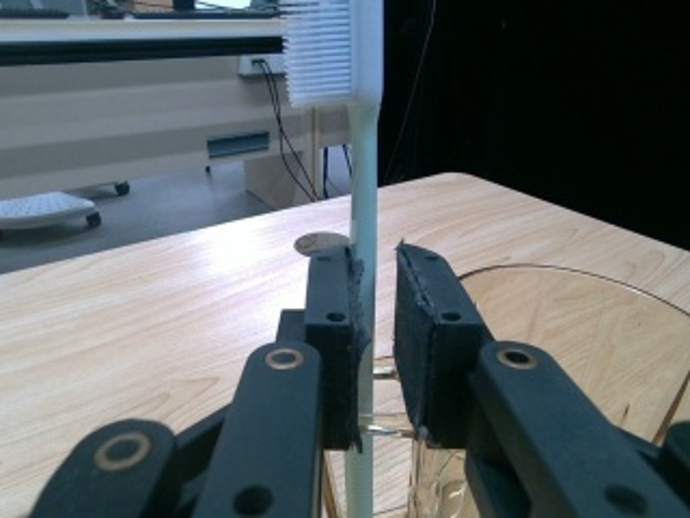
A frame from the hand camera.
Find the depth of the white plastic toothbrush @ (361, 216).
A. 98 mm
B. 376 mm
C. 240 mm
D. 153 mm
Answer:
A.
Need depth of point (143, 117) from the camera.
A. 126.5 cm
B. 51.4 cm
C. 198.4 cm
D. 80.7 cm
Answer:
A.
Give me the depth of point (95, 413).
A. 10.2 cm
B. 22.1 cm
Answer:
B.
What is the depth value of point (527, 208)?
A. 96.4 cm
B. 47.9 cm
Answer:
B.
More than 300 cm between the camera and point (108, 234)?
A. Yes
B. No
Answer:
B.
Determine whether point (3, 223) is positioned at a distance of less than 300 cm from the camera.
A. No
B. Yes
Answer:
B.
